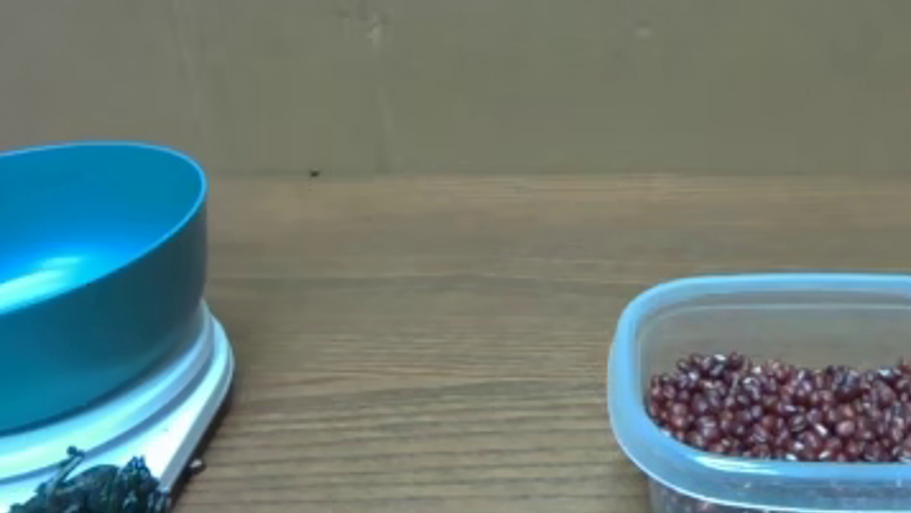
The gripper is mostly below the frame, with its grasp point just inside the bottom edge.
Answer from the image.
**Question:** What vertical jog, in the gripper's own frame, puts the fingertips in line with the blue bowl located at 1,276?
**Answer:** The gripper should go 130 mm down.

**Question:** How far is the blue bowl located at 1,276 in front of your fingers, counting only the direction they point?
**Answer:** Around 283 mm forward.

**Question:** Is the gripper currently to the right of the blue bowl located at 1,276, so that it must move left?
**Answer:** Yes

